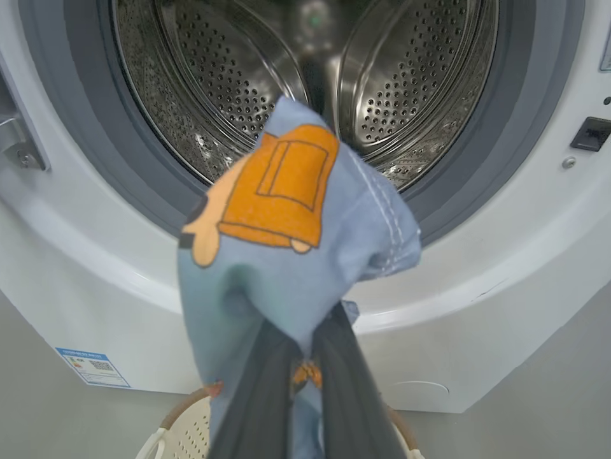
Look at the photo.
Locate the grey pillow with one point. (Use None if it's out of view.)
None
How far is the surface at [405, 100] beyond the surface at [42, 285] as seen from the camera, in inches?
6.5 inches
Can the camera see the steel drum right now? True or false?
true
